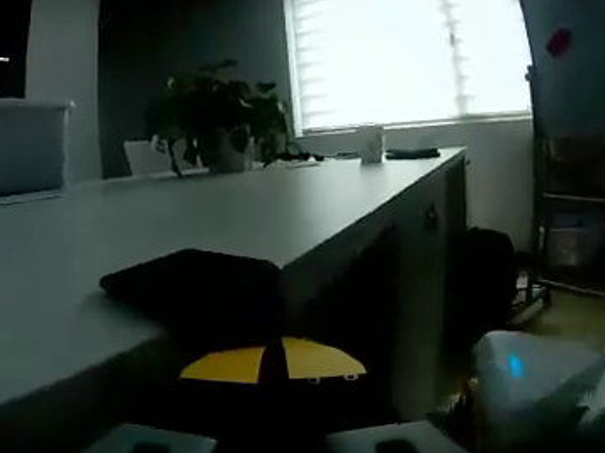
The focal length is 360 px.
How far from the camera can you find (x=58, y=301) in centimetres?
11.2

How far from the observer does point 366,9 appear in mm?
2129

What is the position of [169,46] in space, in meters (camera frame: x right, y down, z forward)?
(-1.300, -1.731, 3.005)

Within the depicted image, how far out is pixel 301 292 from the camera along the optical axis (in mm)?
162

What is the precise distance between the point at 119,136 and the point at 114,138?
0.205ft

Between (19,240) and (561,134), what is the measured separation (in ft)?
5.08

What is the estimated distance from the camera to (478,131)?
1.95 m

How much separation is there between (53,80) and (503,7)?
3.45 metres

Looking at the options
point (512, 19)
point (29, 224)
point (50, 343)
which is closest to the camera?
point (50, 343)

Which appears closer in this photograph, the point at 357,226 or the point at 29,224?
the point at 357,226

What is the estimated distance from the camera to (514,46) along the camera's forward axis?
1.72 meters

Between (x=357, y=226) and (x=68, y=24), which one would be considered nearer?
(x=357, y=226)

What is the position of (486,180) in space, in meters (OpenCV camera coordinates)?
(1.139, -0.240, 1.992)

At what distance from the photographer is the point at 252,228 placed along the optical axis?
0.23 meters

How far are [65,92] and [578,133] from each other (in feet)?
11.35

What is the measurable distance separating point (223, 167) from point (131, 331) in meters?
0.88

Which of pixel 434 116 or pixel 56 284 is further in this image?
pixel 434 116

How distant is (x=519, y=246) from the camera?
196.9 cm

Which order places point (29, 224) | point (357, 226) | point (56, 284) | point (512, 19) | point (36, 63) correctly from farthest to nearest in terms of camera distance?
point (36, 63)
point (512, 19)
point (29, 224)
point (357, 226)
point (56, 284)

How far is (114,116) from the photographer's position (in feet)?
11.21

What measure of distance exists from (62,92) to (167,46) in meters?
1.18

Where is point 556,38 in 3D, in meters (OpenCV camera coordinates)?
(1.000, -0.653, 0.972)

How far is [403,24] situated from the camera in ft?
6.68
